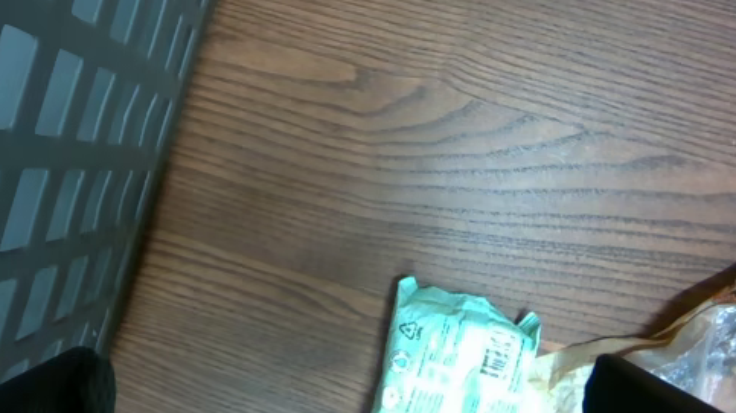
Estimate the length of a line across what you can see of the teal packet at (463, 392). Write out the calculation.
Real size ≈ 7.1 cm
Opposite edges: (382, 374), (517, 405)
Size in the image = √((517 - 382)² + (405 - 374)²) = 139 px
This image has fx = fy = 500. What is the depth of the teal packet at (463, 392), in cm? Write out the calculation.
Depth = focal length × real size / size in the image = 500 × 7.1 / 139 = 25.5 cm
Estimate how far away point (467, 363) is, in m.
0.26
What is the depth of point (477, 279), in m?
0.28
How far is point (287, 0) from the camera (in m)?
0.28
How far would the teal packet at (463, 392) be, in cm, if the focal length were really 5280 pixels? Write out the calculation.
Depth = focal length × real size / size in the image = 5280 × 7.1 / 139 = 269.7 cm
